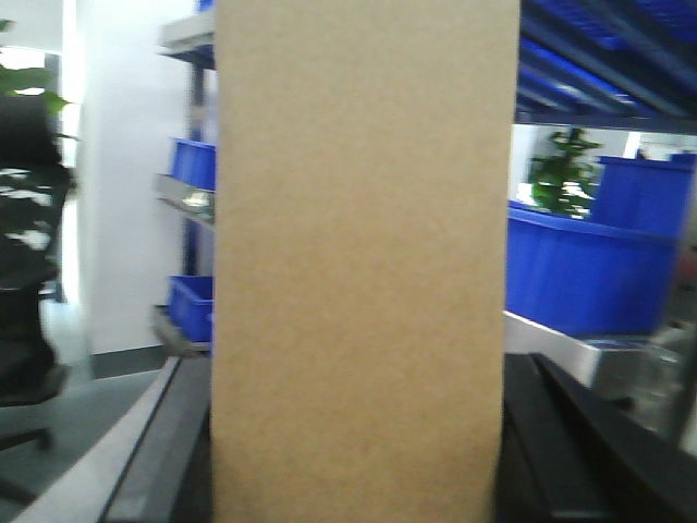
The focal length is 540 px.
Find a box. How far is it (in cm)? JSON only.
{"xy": [365, 272], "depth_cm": 8.4}
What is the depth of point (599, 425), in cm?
8.0
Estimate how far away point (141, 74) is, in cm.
196.3
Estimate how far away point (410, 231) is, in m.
0.084
